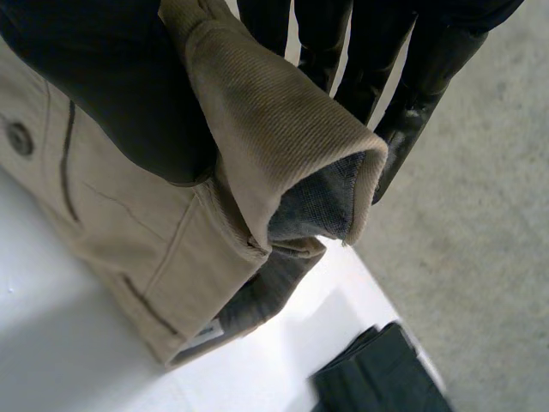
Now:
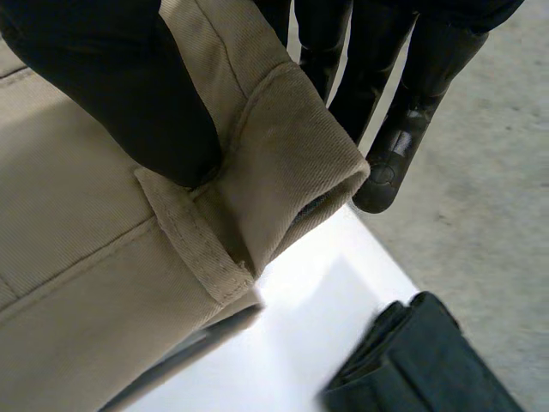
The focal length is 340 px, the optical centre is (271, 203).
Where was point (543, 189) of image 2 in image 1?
[504, 252]
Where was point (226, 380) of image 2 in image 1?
[255, 356]
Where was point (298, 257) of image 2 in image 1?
[306, 286]
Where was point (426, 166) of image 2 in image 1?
[415, 223]
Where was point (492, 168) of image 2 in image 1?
[466, 231]
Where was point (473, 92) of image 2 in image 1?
[455, 171]
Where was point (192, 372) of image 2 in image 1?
[238, 348]
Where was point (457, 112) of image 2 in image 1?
[442, 184]
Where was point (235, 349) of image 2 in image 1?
[261, 340]
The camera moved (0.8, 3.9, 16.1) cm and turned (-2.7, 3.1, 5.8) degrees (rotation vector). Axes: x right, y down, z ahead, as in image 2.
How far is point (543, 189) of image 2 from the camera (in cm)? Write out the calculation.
In image 1: (504, 252)
Lens distortion: small
With the camera's turn undone = (504, 252) rotated by (2.7, -3.1, -5.8) degrees = (480, 212)
Disparity in x = 480 − 543 = -63 px
Pixels from centre = 480 − 271 = 209 px
Depth = (focal length × move right − pixels from centre × move ahead) ÷ disparity = (340 × 0.8 − 209 × 16.1) ÷ (-63) = (272 − 3364.9) ÷ (-63) = -3092.9 ÷ (-63) = 49.1 cm
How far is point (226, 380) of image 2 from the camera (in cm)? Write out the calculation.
In image 1: (255, 356)
Lens distortion: small
With the camera's turn undone = (255, 356) rotated by (2.7, -3.1, -5.8) degrees = (252, 339)
Disparity in y = 339 − 380 = -41 px
Pixels from centre = 339 − 203 = 136 px
Depth = (focal length × move down − pixels from centre × move ahead) ÷ disparity = (340 × 3.9 − 136 × 16.1) ÷ (-41) = (1326 − 2189.6) ÷ (-41) = -863.6 ÷ (-41) = 21.1 cm
